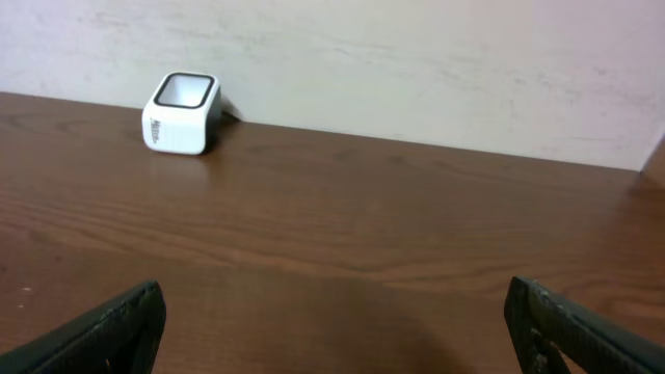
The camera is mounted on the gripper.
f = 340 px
Question: Which has more distance from the camera: the point at <79, 151> or the point at <624, 119>? Reply in plain English.
Answer: Farther: the point at <624, 119>

Question: Is the scanner located at <182, 112> further back in the scene than the point at <167, 72>?
Answer: Nope

Question: Find the distance between the point at <351, 178> and the camera. Reply in plain English.
Answer: 18.9 in.

Question: Estimate depth: the point at <160, 141>. Reply in plain English.
Answer: About 18.4 in from the camera.

Question: Find the depth of the point at <402, 62>. Reply in plain English.
Answer: The camera is 21.0 in from the point at <402, 62>.

Question: How far is the point at <397, 327> from me, looking through this camera? Reply in plain English.
Answer: About 10.9 in from the camera.

